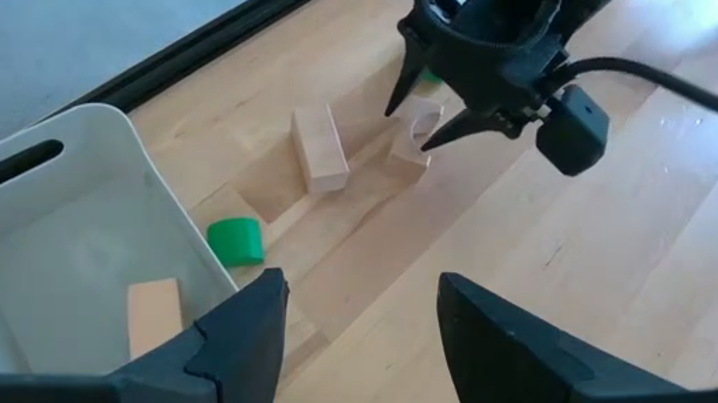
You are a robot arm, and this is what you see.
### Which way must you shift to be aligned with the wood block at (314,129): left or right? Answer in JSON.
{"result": "left"}

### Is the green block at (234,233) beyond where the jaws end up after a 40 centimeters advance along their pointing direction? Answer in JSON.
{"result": false}

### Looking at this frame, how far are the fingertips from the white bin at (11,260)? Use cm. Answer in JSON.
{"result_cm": 29.3}

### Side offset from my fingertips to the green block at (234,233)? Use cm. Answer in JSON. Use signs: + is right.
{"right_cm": -7.3}

